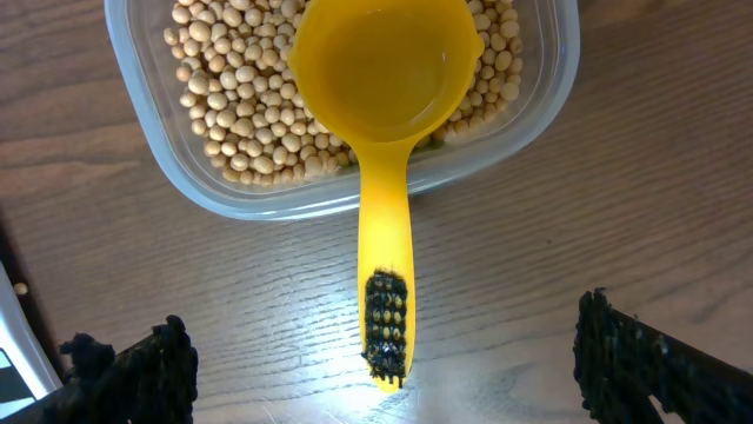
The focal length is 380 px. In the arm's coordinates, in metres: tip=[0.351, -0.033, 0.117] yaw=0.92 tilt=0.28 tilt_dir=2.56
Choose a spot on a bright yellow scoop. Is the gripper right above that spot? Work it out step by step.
Bright yellow scoop: pixel (382, 140)
Going straight down, the gripper lands at: (375, 284)
Gap right in the image ≈ 0.002 m
Gap up in the image ≈ 0.053 m
Image right, in the arm's axes = (cos(yaw), sin(yaw)) = (cos(0.92), sin(0.92)) = (0.606, 0.796)
Image up, in the arm's axes = (-sin(yaw), cos(yaw)) = (-0.796, 0.606)
Move = gap right × image right + gap up × image up = 0.002 × (0.606, 0.796) + 0.053 × (-0.796, 0.606) = (-0.041, 0.034) m
Target = tip + move = (0.351, -0.033) + (-0.041, 0.034) = (0.310, 0.001) m
Length of the move = √((-0.041)² + 0.034²) = 0.053 m
Lined up (within 0.02 m)? 0.053 ≥ 0.02, so no
